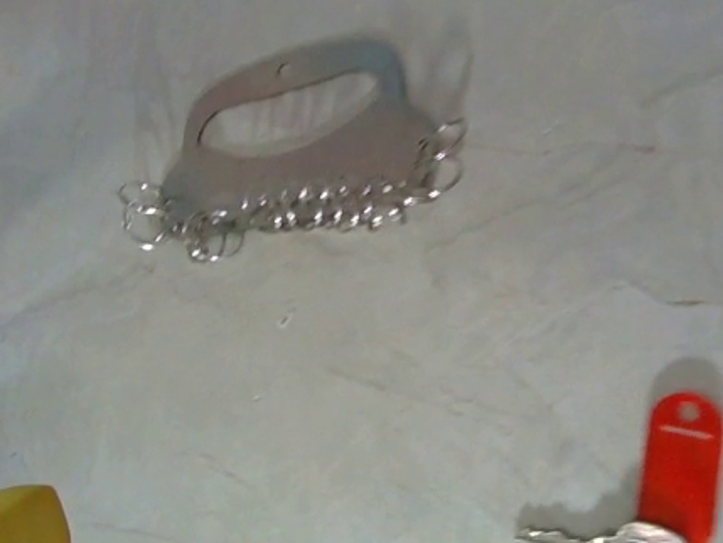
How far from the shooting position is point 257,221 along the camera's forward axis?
305mm

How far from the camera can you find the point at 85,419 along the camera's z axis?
341 millimetres

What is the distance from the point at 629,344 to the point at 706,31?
11.0 centimetres

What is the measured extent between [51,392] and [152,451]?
8.3 centimetres

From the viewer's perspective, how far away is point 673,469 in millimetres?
201

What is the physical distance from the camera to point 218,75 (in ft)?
1.098

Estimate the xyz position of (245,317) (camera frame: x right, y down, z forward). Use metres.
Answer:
(-0.052, 0.021, 0.300)

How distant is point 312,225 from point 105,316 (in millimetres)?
133

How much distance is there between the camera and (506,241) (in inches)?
9.59

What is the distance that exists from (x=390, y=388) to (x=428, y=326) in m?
0.029

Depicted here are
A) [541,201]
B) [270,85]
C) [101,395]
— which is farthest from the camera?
[101,395]

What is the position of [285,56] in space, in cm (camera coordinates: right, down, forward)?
(-3.6, -10.2, 31.4)

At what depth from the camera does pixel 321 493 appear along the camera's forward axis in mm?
265

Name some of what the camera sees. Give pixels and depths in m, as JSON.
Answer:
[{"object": "key", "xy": [678, 471], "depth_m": 0.200}]

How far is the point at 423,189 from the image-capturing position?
0.264m

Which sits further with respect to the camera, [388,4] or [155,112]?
[155,112]

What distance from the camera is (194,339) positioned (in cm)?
31.3

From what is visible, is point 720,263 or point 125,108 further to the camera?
point 125,108
